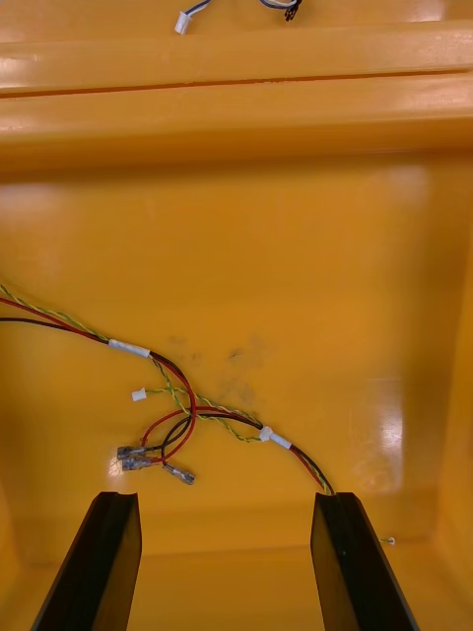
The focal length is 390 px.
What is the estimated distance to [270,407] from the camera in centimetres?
24.7

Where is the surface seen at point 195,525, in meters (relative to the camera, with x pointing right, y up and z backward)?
(-0.023, -0.148, -0.272)

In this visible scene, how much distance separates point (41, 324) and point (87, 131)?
126mm

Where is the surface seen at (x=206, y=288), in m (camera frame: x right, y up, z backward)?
(-0.012, 0.015, -0.222)

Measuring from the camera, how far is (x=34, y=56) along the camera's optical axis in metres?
0.132

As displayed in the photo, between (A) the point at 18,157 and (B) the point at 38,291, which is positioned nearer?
(A) the point at 18,157

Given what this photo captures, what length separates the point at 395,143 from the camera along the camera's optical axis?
180 millimetres

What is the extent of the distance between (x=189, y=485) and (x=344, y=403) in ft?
0.383

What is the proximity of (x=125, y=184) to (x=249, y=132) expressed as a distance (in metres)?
0.086

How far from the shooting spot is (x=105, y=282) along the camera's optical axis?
21.9cm

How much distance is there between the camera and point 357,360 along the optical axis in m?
0.239

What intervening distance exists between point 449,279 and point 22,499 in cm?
30.8

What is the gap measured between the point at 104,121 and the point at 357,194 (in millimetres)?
135

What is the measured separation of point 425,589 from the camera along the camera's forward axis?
253 millimetres

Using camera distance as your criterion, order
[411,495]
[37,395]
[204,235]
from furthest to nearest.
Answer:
1. [411,495]
2. [37,395]
3. [204,235]

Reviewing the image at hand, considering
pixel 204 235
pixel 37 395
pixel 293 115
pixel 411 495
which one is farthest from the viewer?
pixel 411 495

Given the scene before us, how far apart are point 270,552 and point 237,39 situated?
0.305 metres

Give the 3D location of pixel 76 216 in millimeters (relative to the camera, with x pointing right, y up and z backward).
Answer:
(-82, 53, -208)

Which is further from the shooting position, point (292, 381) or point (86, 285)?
point (292, 381)

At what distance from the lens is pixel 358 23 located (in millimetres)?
187

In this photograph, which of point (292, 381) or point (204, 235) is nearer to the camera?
point (204, 235)

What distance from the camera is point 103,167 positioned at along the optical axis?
20.1cm

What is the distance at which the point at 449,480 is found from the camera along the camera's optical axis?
0.860 ft
